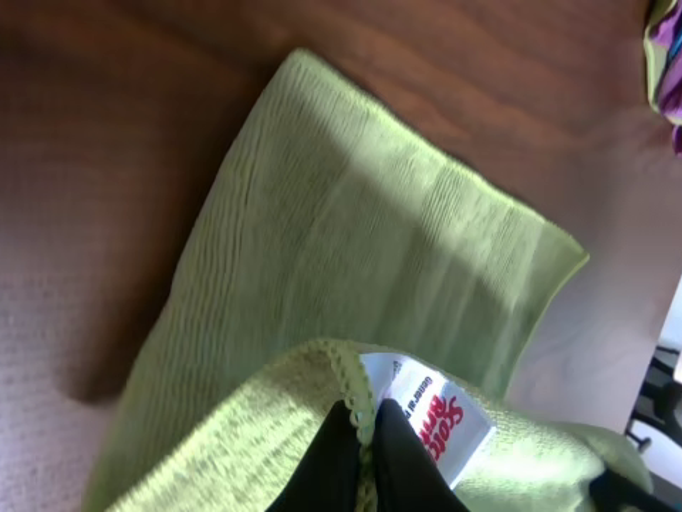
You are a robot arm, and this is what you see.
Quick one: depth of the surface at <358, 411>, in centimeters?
8.1 cm
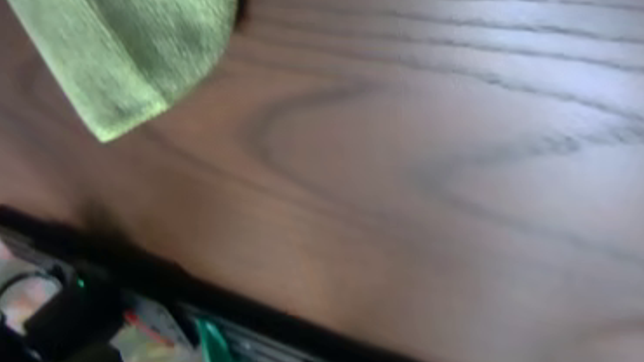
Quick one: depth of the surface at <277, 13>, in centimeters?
22.4 cm
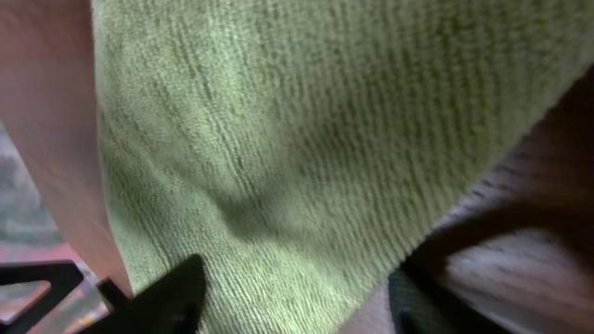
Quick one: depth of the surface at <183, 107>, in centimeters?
7.8 cm
